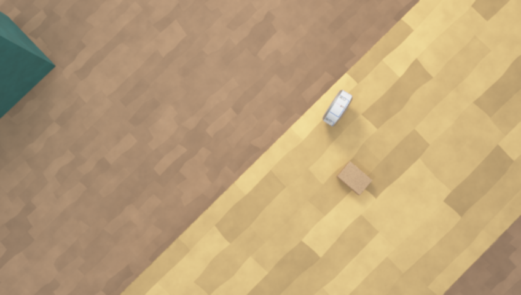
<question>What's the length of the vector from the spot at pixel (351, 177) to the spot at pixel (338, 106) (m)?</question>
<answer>0.18 m</answer>
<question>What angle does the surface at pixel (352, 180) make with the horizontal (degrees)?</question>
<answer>0 deg</answer>
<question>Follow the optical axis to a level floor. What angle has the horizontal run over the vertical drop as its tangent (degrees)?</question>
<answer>4 deg</answer>
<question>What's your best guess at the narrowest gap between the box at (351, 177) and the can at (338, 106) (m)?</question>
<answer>0.09 m</answer>
